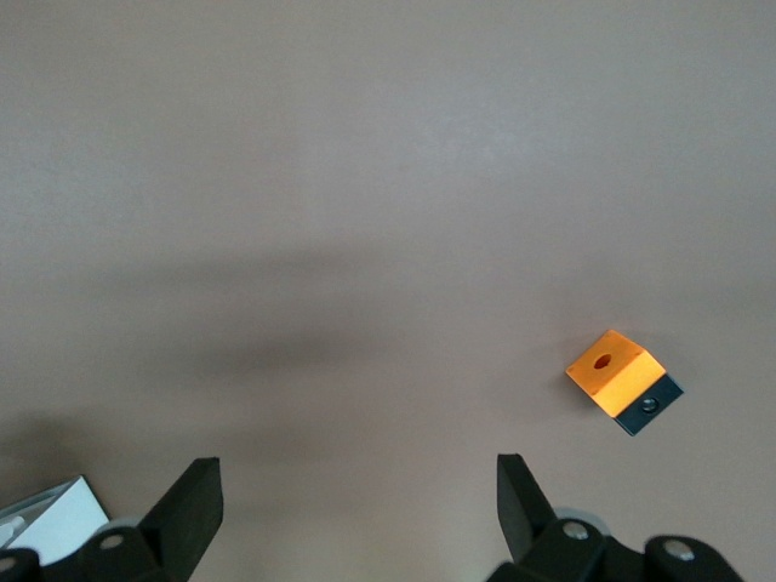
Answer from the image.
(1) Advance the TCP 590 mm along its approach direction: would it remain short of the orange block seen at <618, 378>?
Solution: No
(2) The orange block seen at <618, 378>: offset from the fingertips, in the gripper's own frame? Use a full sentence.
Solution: In the end effector's frame, the offset from the fingertips to the orange block seen at <618, 378> is 24.3 cm right, 6.2 cm down and 29.9 cm forward.
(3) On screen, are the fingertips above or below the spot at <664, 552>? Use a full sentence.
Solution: In the image, the fingertips are above the spot at <664, 552>.
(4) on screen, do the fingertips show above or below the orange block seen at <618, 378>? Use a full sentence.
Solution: The fingertips appear below the orange block seen at <618, 378> in the picture.
